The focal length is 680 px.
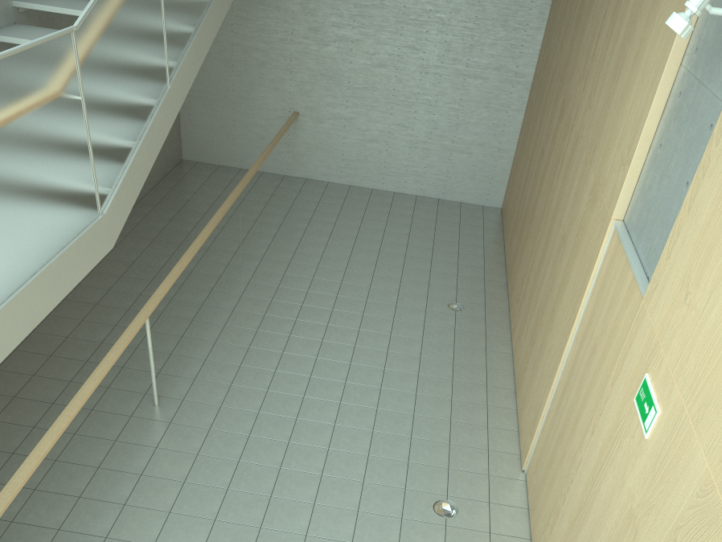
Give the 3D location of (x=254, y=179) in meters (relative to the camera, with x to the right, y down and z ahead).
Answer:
(-1.51, -1.21, 10.53)

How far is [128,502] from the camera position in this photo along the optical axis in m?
4.53

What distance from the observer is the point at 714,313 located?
104 inches

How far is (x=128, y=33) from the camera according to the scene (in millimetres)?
4981

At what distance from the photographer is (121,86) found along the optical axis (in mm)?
4915

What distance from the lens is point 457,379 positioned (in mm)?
6405

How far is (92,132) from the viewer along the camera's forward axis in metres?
4.51

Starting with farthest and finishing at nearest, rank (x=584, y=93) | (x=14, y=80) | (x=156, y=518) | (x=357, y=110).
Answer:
(x=357, y=110) → (x=584, y=93) → (x=156, y=518) → (x=14, y=80)

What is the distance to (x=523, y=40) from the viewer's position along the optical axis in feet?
32.1

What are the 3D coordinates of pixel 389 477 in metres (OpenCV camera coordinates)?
(0.22, 1.53, 5.06)

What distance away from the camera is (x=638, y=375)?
3246 millimetres

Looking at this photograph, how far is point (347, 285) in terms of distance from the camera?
25.9ft

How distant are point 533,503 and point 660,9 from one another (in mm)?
3084

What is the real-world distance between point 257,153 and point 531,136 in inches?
155

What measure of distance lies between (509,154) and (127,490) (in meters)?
7.43

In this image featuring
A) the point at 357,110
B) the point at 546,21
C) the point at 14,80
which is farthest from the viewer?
the point at 357,110

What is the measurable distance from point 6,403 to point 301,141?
6.23 meters

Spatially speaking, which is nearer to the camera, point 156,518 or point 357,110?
point 156,518

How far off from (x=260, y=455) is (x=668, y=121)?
3.39 meters

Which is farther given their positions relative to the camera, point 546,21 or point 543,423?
point 546,21

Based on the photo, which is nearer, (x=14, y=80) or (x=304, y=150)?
(x=14, y=80)

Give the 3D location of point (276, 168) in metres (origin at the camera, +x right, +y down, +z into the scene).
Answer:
(-1.22, -1.40, 10.82)

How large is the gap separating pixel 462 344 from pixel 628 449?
12.8ft
